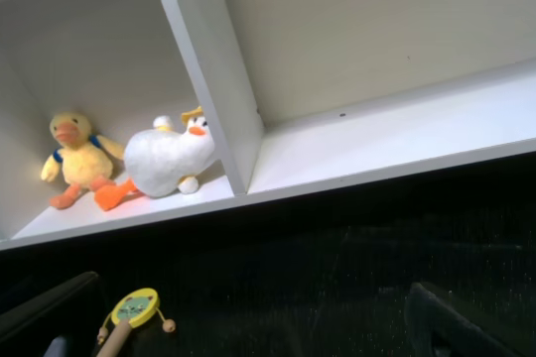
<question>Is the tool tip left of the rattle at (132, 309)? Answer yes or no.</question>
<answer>no</answer>
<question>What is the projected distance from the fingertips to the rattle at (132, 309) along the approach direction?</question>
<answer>about 15.4 cm</answer>
